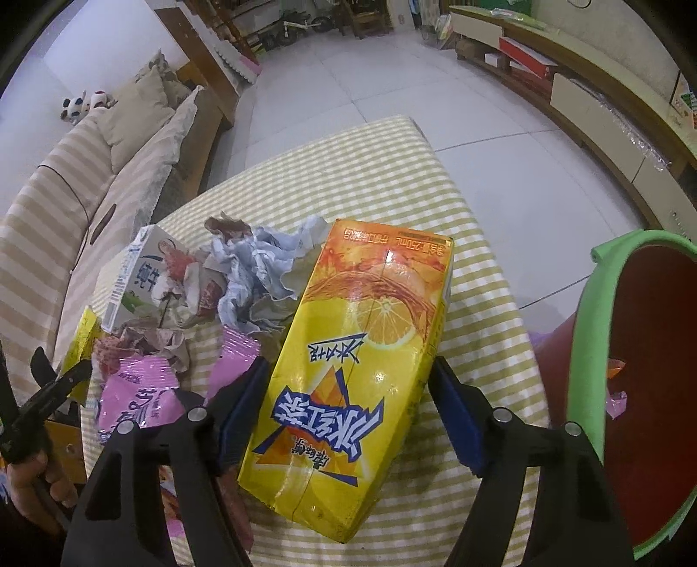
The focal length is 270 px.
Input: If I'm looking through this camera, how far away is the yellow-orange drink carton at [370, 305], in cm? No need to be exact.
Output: The depth is 10 cm.
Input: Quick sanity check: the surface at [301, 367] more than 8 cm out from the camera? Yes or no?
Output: Yes
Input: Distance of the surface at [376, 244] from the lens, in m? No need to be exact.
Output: 0.11 m.
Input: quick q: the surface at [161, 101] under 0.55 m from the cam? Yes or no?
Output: No
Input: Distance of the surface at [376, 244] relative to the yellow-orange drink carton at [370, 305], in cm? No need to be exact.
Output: Roughly 3 cm in a straight line.
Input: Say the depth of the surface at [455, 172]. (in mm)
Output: 741 mm, roughly.
